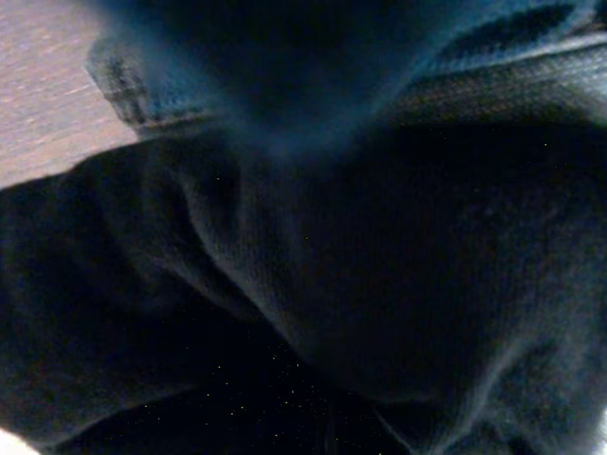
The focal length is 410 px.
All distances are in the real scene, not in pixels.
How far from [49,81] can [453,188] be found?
0.426 feet

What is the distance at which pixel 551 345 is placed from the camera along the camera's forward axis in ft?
0.278

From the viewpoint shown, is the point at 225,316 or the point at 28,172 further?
the point at 28,172

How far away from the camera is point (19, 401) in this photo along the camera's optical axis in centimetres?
10.4

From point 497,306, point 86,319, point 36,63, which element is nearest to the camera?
point 497,306

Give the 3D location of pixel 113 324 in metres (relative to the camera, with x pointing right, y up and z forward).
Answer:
(-0.046, -0.023, 0.102)

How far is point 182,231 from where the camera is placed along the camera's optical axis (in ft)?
0.313

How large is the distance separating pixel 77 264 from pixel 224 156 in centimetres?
4.6

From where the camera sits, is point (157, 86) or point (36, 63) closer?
point (157, 86)

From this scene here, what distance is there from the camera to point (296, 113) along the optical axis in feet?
0.316

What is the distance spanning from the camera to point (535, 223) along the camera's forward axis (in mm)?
81

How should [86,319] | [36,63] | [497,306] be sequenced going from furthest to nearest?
[36,63]
[86,319]
[497,306]

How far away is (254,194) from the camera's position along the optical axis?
9.2 cm

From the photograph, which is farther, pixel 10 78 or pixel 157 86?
pixel 10 78

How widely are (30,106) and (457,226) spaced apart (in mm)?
140

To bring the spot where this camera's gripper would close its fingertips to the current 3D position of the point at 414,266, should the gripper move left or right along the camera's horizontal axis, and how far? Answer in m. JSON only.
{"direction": "right", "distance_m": 0.018}

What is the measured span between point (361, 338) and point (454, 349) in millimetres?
19

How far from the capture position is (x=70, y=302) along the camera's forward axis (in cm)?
10.4

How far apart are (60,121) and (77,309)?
0.072 meters

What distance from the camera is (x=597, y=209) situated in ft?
0.268

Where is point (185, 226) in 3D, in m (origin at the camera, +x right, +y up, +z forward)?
(-0.027, 0.000, 0.096)

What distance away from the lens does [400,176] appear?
8.9 cm

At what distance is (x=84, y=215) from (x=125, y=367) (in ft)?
0.126

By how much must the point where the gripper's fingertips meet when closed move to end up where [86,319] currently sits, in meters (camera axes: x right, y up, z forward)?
(-0.058, 0.012, 0.008)

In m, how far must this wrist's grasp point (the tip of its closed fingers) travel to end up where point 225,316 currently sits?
0.027

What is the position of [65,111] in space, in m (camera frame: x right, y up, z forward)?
(-0.078, 0.038, 0.140)
